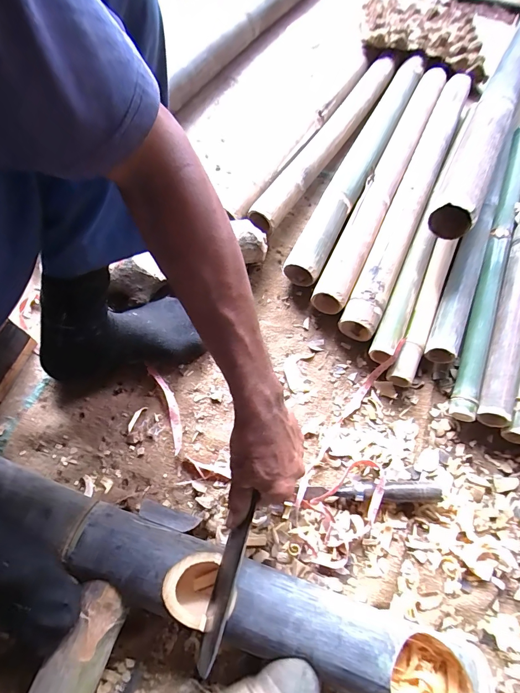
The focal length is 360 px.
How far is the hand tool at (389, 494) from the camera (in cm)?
45.8
